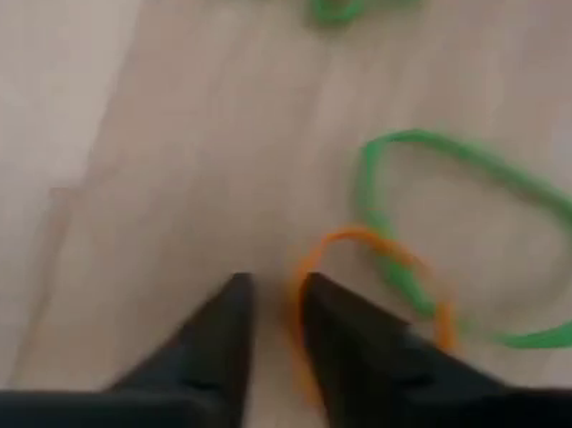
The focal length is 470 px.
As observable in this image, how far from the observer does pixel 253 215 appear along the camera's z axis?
109 mm

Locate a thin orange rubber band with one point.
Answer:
(380, 281)

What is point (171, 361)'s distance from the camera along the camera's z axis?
6.4 centimetres

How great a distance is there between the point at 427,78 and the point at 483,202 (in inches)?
1.33

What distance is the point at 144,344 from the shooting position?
104 millimetres

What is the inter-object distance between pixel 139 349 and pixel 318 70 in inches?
3.09

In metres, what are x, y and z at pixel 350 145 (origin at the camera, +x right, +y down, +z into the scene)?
(0.015, -0.017, 0.115)

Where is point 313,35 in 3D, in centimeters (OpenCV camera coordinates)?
(0.6, -4.3, 11.4)

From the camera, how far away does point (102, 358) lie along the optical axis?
0.334 ft

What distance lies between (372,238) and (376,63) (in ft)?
0.140

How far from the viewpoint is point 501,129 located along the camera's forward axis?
4.83 inches

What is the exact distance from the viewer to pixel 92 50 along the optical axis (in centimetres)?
10.3

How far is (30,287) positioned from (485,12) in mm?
129

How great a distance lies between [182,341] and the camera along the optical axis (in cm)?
7.0

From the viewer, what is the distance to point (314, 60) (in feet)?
0.373

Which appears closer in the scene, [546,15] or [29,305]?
[29,305]

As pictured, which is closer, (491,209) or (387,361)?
(387,361)

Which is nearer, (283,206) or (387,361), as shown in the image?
(387,361)
